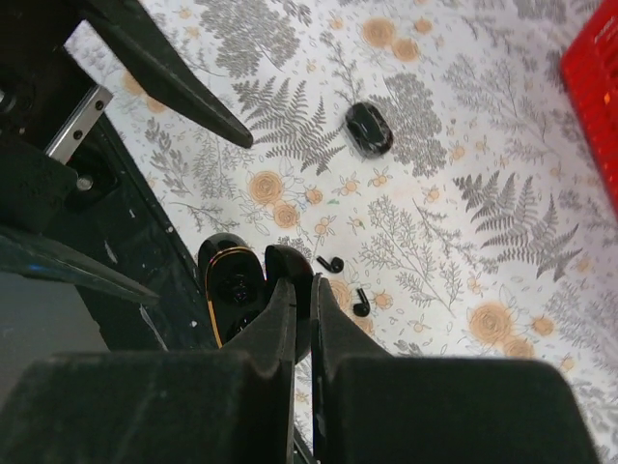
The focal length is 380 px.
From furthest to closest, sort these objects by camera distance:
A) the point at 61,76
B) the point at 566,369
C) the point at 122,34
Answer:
the point at 566,369
the point at 61,76
the point at 122,34

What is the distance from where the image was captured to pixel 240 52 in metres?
0.469

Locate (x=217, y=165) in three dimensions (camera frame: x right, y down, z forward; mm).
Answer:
(-108, -83, 449)

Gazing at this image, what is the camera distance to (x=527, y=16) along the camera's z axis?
458 millimetres

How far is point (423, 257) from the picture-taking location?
421 millimetres

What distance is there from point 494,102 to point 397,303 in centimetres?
26.2

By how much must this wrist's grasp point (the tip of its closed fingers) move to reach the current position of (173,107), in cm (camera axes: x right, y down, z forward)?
(-7.1, -8.8, 5.2)

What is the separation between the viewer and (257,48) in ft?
1.537

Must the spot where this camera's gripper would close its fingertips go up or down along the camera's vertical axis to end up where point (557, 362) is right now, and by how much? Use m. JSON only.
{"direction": "down", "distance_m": 0.115}

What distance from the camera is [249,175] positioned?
0.445 metres

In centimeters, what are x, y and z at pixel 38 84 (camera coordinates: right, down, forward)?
(-12.5, -7.0, 17.3)

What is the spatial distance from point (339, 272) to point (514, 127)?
10.46 inches

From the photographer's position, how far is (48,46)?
0.164 metres

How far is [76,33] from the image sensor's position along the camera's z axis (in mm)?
484

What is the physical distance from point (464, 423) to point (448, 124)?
0.463 metres

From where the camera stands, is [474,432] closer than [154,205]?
Yes

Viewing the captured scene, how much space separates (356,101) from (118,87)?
0.974 ft

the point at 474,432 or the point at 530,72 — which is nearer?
the point at 474,432

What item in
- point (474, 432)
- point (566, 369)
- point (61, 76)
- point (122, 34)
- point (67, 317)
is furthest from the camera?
point (67, 317)

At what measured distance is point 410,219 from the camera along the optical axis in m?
0.428

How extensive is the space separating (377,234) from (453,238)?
0.085 meters

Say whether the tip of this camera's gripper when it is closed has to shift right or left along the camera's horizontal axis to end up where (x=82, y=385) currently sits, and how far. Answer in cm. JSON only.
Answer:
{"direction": "left", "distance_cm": 1.8}

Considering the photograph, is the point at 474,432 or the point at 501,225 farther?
the point at 501,225

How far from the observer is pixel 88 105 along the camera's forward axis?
7.95 inches

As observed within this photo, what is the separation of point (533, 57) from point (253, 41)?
0.340m

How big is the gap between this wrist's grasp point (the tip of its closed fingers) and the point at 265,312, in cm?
4.7

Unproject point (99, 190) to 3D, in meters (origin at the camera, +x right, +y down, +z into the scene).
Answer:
(-0.250, -0.054, 0.450)
